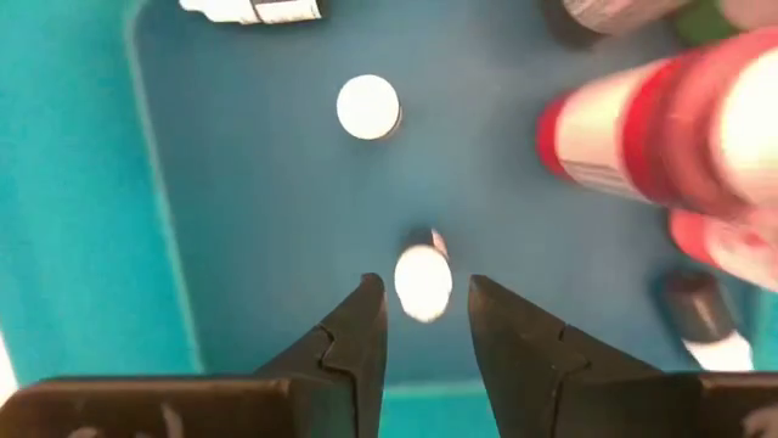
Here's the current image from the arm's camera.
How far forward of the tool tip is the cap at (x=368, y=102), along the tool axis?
1.3 centimetres

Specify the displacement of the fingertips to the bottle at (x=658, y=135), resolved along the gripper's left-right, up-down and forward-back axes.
Right: 4.1 centimetres, up: 4.5 centimetres and back: 1.9 centimetres

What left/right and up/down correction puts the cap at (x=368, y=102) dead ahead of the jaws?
Left: 1.6 centimetres and up: 4.8 centimetres

